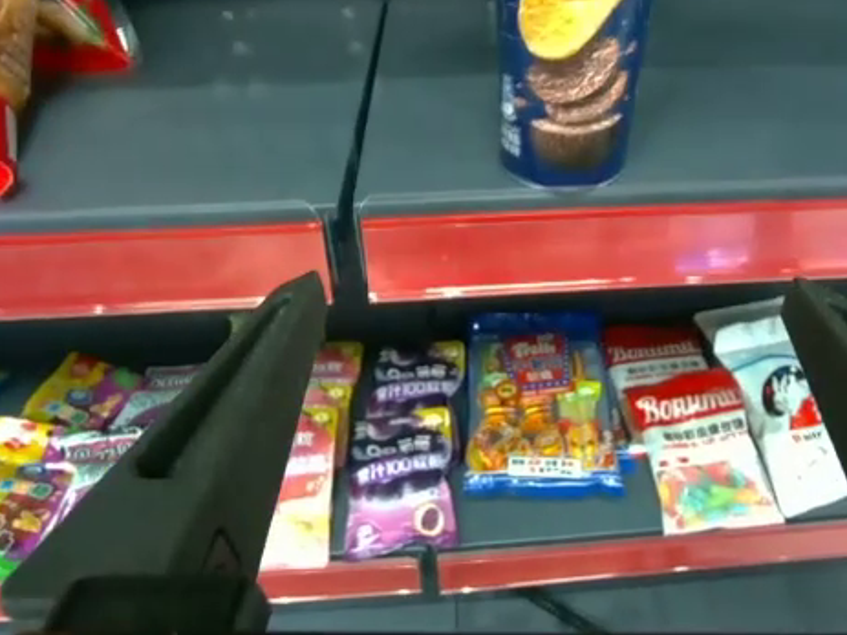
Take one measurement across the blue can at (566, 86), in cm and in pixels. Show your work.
Physical span ~ 6.0 cm
Opposite edges: (502, 86), (635, 86)
Apparent span = 635 - 502 = 133 px
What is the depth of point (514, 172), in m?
0.299
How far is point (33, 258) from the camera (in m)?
0.279
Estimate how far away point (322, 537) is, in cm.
59.4
